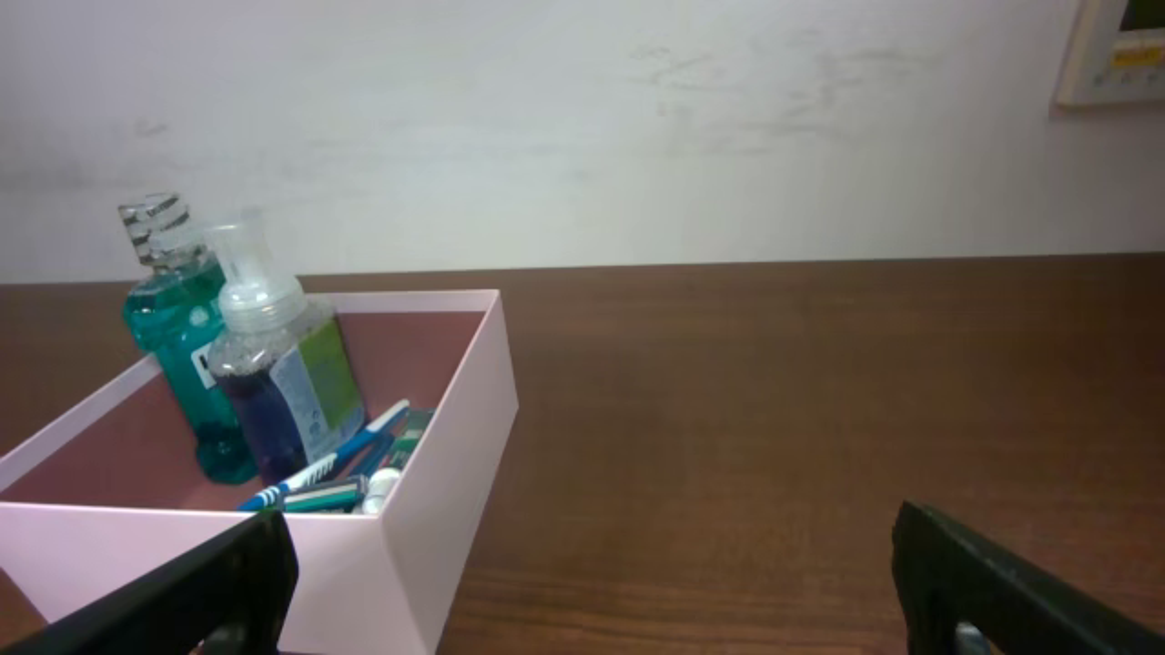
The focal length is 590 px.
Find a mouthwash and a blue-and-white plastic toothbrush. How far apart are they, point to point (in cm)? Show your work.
Mouthwash: at (172, 315), depth ≈ 31.8 cm
Blue-and-white plastic toothbrush: at (357, 444), depth ≈ 37.7 cm
Offset in the image plane ≈ 11.4 cm
Depth offset = 37.7 - 31.8 = 5.9 cm
Straight-line distance = √(offset in the image plane² + depth offset²) = √(11.4² + 5.9²) = 12.8 cm
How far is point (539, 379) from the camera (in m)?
0.451
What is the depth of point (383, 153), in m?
0.610
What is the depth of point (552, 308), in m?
0.558
